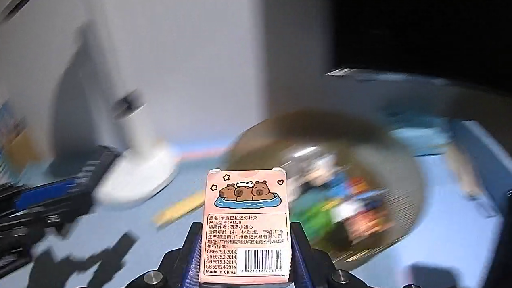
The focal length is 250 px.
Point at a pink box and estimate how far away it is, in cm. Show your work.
Position in the image: (245, 227)
Opposite edges: (202, 229), (290, 226)
Size in the image = √((290 - 202)² + (229 - 226)²) = 88 px
True size ≈ 4.1 cm
Depth = focal length × true size / size in the image = 250 × 4.1 / 88 = 11.6 cm
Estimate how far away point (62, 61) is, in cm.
37.9
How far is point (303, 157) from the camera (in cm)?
34.8
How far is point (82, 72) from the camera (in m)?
0.400
